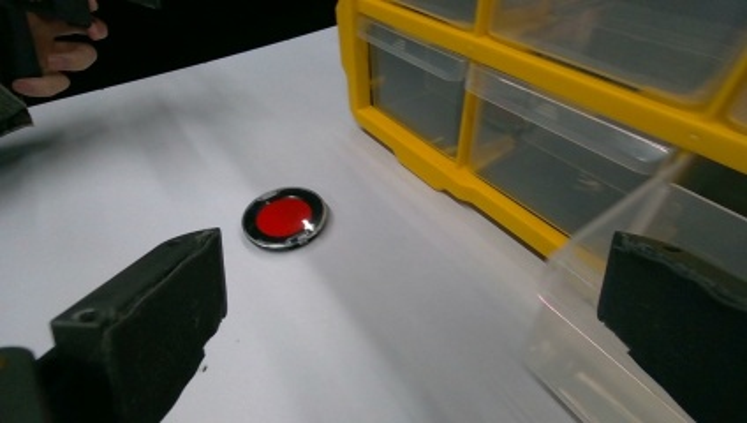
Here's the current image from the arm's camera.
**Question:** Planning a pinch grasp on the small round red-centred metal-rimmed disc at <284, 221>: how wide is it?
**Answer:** 6.2 cm.

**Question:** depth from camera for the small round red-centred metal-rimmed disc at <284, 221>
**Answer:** 27.9 cm.

